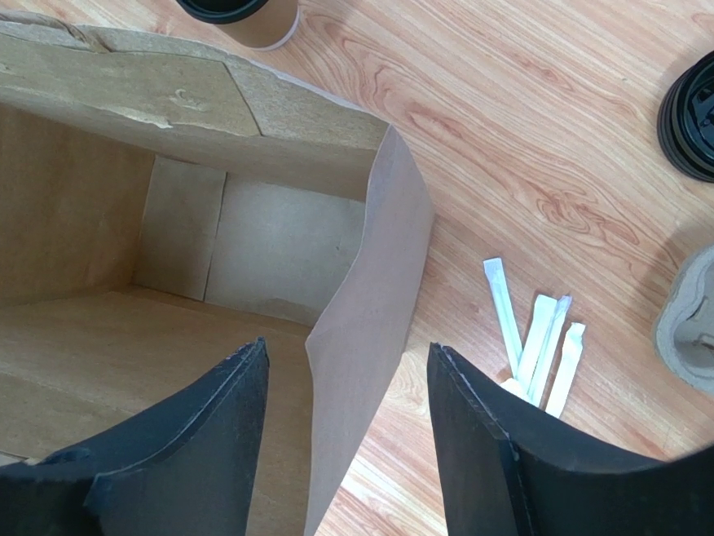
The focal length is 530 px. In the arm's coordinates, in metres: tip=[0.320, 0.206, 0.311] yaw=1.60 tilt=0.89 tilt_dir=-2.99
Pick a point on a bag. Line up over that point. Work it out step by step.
Bag: pixel (16, 184)
Where the gripper would land: (345, 352)
Gap right in the picture ≈ -0.241 m
Gap up in the picture ≈ 0.088 m
Picture right, in the arm's axes = (cos(yaw), sin(yaw)) = (cos(1.60), sin(1.60)) = (-0.029, 1.000)
Picture up, in the arm's axes = (-sin(yaw), cos(yaw)) = (-1.000, -0.029)
Move = gap right × picture right + gap up × picture up = -0.241 × (-0.029, 1.000) + 0.088 × (-1.000, -0.029) = (-0.081, -0.244) m
Target = tip + move = (0.320, 0.206) + (-0.081, -0.244) = (0.239, -0.038) m
Distance to move = √((-0.081)² + (-0.244)²) = 0.257 m
Lined up before the move (within 0.02 m)? 0.257 ≥ 0.02, so no
